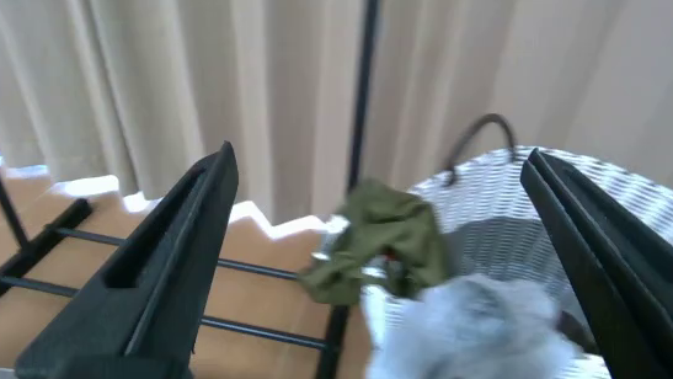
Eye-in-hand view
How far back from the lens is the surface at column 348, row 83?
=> Approximately 876 millimeters.
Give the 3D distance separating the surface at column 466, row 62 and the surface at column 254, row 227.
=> Approximately 641 millimeters.
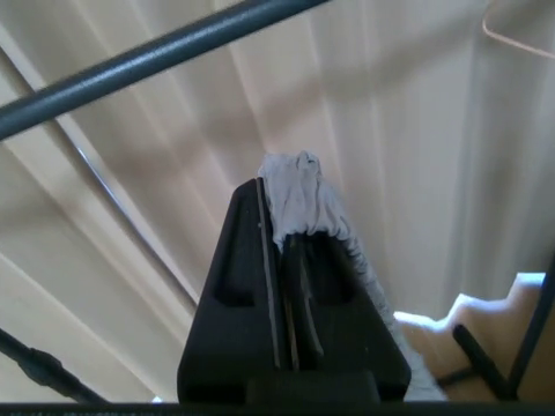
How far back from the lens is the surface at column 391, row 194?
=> Approximately 831 millimeters.
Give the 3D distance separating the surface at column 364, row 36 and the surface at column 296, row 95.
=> Approximately 136 millimeters.
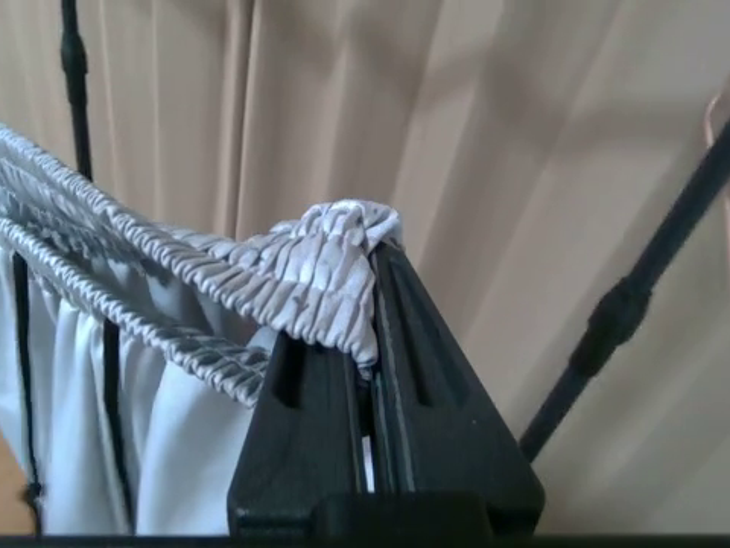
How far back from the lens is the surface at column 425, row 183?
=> Approximately 777 millimeters.
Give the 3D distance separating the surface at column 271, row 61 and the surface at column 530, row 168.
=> Approximately 402 millimeters.
